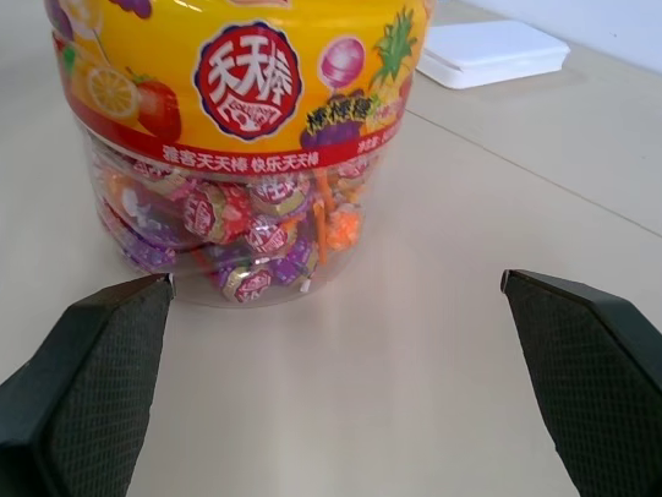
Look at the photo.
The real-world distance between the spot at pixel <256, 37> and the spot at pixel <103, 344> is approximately 7.9 cm.
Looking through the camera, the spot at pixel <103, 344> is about 6.7 cm away.
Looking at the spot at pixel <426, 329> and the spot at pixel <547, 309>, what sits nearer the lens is the spot at pixel <547, 309>.
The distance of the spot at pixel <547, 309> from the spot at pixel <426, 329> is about 11.5 cm.
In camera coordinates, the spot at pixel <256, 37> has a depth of 11.3 cm.
